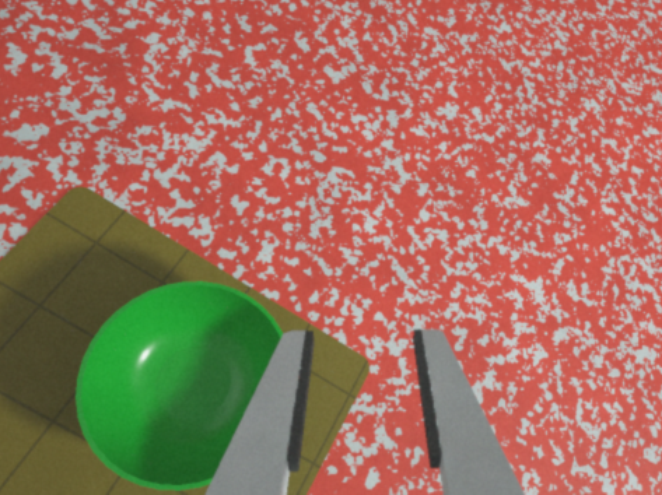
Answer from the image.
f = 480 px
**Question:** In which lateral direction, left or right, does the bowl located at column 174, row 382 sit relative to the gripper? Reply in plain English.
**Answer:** To bring the tool in line with the bowl located at column 174, row 382, nudge it left.

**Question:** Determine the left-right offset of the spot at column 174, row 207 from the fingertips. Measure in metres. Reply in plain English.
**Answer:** The lateral offset of the spot at column 174, row 207 from the gripper fingertips is 0.156 metres left.

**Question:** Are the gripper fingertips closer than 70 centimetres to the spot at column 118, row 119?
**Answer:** Yes.

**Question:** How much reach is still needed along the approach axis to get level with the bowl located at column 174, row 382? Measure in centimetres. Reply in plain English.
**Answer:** Depth-wise, along the approach, the bowl located at column 174, row 382 lies in front of the fingers by 15.8 centimetres.

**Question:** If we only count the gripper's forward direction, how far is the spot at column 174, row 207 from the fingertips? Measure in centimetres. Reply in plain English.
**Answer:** The fingertips would draw even with the spot at column 174, row 207 after a forward move of 26.4 centimetres.

